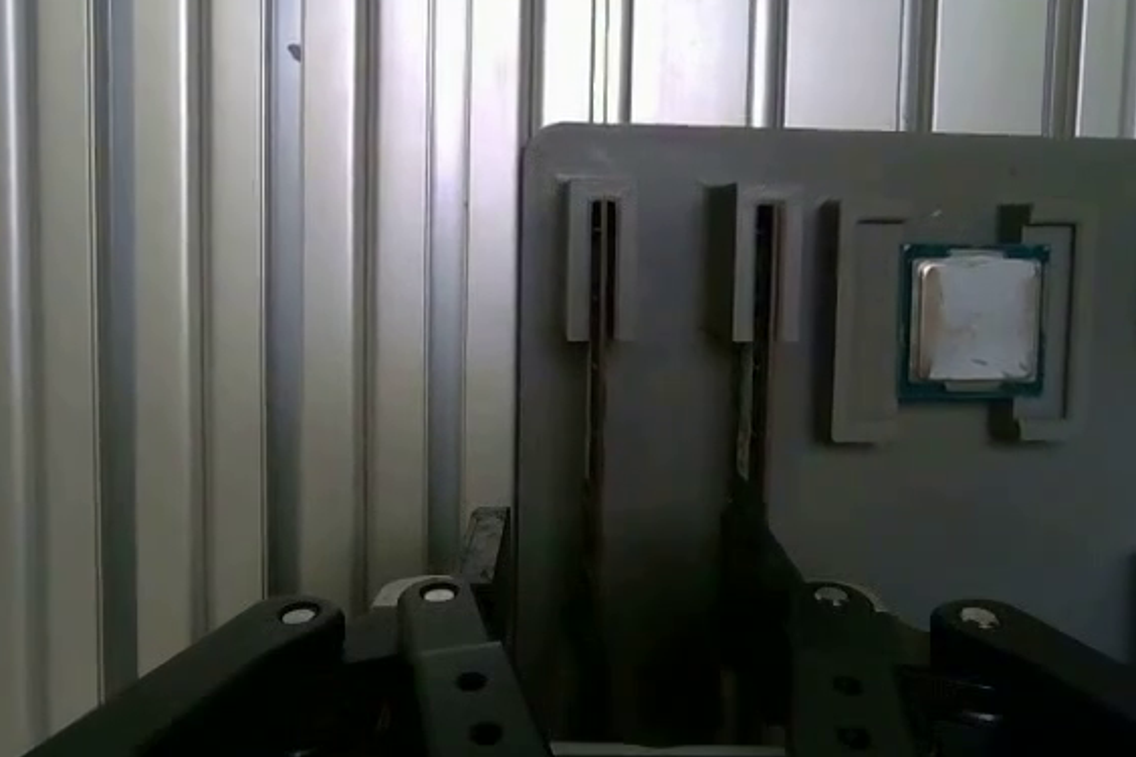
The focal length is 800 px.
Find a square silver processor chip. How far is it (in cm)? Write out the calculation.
Pixel: (977, 297)
Edges: (975, 251), (975, 388)
Apparent span = 388 - 251 = 137 px
Real span ~ 3.3 cm
Distance = focal length * real span / apparent span = 800 * 3.3 / 137 = 19.3 cm
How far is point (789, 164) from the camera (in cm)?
19.3
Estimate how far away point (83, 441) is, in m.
0.192
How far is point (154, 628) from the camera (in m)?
0.196
